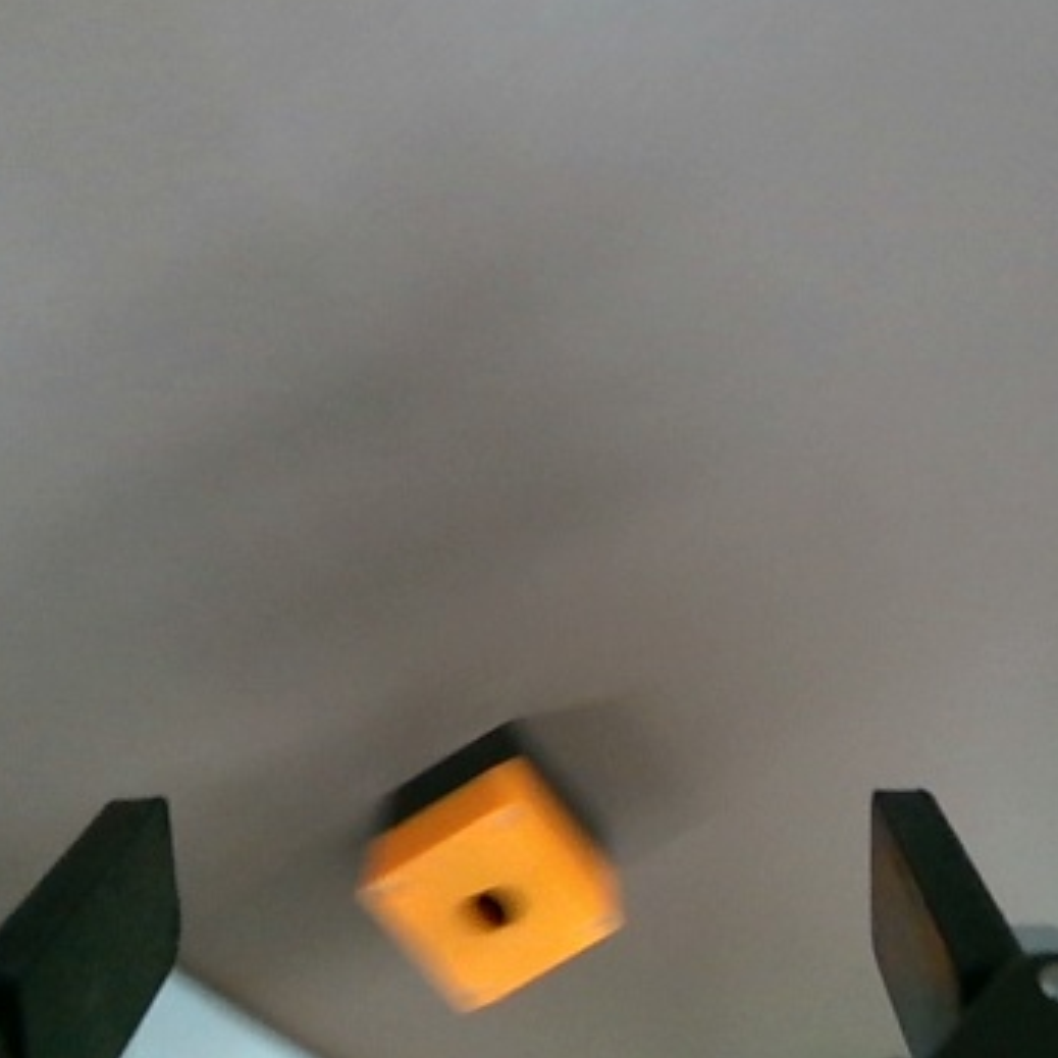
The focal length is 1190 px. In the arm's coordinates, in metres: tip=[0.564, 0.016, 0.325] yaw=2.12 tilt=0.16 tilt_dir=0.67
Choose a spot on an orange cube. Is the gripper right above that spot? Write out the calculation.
Orange cube: pixel (493, 903)
Where the gripper would land: (550, 311)
Offset right in the picture ≈ -0.028 m
Offset up in the picture ≈ -0.244 m
Picture right, in the arm's axes = (cos(yaw), sin(yaw)) = (cos(2.12), sin(2.12)) = (-0.522, 0.853)
Picture up, in the arm's axes = (-sin(yaw), cos(yaw)) = (-0.853, -0.522)
Move = offset right × picture right + offset up × picture up = -0.028 × (-0.522, 0.853) + (-0.244) × (-0.853, -0.522) = (0.223, 0.103) m
New position = tip + move = (0.564, 0.016) + (0.223, 0.103) = (0.787, 0.119) m
Distance to move = √(0.223² + 0.103²) = 0.246 m
Lined up (within 0.02 m)? 0.246 ≥ 0.02, so no
